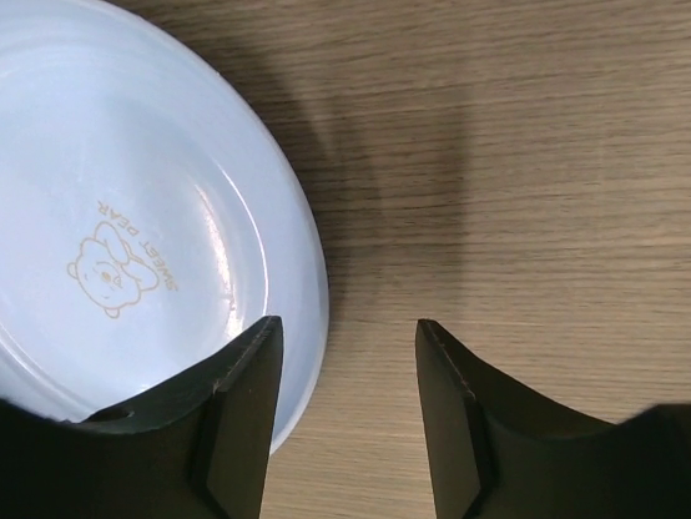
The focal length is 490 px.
Not the pixel distance, the real one: how far is point column 85, row 406 from point column 216, row 48?
a. 36.2cm
b. 8.3cm
c. 17.3cm
-> c
How far away does point column 665, row 389 sit from the point where this was shot?
a. 7.9cm
b. 16.6cm
c. 3.7cm
-> b
Tell me the distance from the camera to point column 85, row 406.
a. 74.5cm
b. 34.0cm
c. 50.3cm
d. 23.0cm
-> d
Point column 336, row 393 and point column 309, row 451: distance?
a. 3.5cm
b. 5.1cm
c. 7.3cm
d. 10.6cm
-> a
How far is point column 665, row 389 to point column 161, row 387?
a. 32.4cm
b. 8.4cm
c. 63.7cm
d. 16.5cm
-> d
